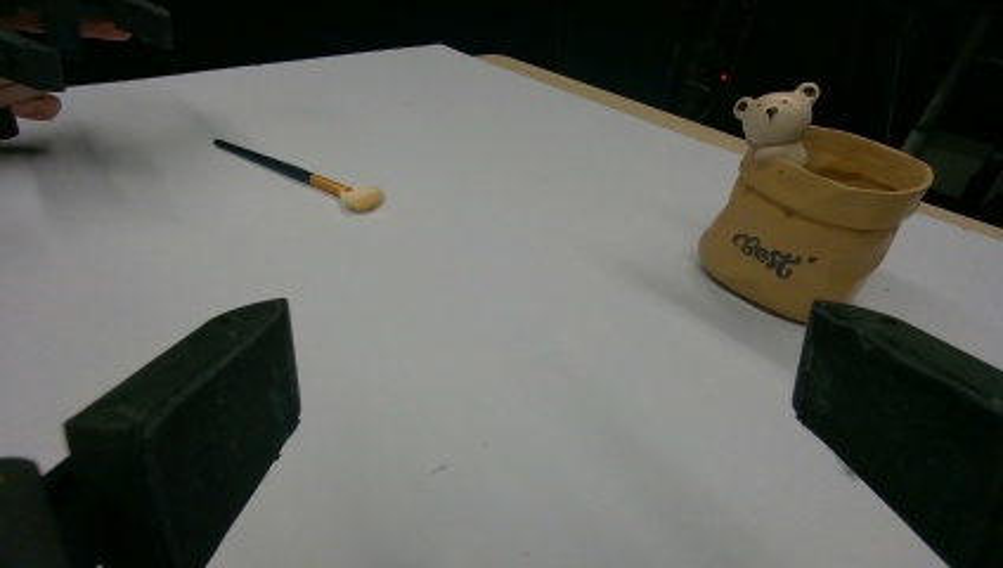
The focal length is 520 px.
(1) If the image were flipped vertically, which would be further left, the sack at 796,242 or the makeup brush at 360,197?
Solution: the makeup brush
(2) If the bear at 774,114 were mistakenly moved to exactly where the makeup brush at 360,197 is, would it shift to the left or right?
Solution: left
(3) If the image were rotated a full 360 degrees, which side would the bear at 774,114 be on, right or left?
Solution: right
